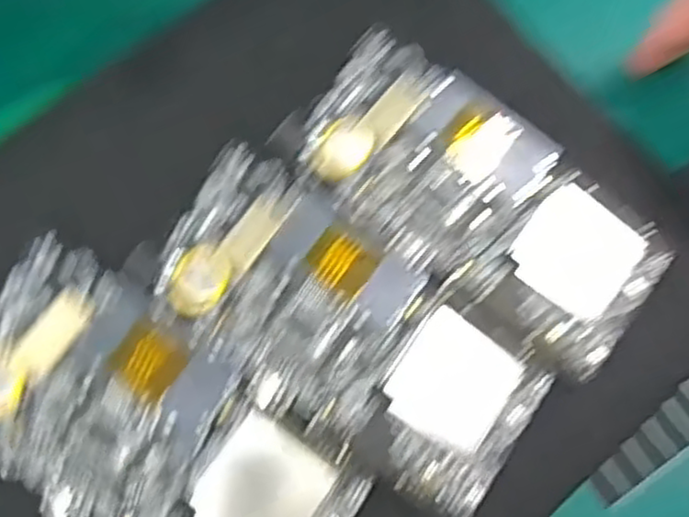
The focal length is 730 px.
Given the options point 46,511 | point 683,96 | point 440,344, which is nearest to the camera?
point 46,511

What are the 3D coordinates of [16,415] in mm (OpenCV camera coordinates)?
(-118, 56, 256)

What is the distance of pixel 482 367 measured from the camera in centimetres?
27.9

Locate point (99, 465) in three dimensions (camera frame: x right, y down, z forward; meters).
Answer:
(-0.086, 0.073, 0.254)

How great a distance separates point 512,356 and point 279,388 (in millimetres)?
89

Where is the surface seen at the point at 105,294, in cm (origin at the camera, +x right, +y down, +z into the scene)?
(-9.0, 1.4, 27.1)

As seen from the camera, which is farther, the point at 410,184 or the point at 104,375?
the point at 410,184

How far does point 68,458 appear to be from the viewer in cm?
25.4

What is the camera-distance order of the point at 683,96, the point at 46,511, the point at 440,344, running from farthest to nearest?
the point at 683,96
the point at 440,344
the point at 46,511

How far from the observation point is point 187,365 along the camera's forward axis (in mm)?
267

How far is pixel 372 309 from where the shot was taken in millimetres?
282

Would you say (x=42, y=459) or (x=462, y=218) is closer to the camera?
(x=42, y=459)

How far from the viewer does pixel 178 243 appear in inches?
10.97

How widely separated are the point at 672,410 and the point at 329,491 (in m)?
0.143

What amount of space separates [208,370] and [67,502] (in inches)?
2.60

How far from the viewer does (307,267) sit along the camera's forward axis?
0.283 m

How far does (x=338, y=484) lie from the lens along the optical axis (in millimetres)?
264

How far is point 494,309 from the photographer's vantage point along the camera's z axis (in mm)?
287

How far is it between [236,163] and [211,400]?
0.093 meters

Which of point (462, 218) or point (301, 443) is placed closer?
point (301, 443)

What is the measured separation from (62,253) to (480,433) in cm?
17.1

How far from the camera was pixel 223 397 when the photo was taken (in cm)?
26.7

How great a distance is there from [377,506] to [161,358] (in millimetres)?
95
